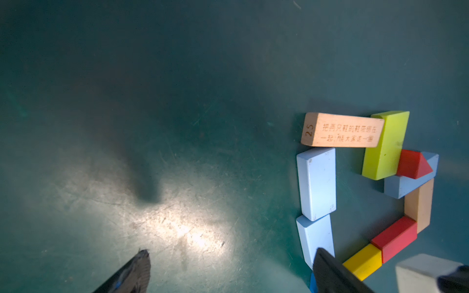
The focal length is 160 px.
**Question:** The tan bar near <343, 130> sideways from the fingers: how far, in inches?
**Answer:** right 3.5 in

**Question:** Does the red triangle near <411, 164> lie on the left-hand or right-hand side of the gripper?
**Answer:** right

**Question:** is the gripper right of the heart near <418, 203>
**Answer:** no

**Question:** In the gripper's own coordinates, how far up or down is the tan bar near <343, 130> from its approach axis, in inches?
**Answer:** up 1.6 in

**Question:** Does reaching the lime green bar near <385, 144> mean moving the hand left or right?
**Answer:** right

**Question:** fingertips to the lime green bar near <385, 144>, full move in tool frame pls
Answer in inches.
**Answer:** right 5.6 in; up 1.0 in; forward 3.0 in

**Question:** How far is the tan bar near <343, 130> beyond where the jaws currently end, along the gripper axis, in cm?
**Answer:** about 6.4 cm

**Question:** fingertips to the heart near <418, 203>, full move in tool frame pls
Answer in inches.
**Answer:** right 8.7 in; down 2.0 in; forward 3.3 in

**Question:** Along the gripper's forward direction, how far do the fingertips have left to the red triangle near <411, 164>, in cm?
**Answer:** about 7.0 cm

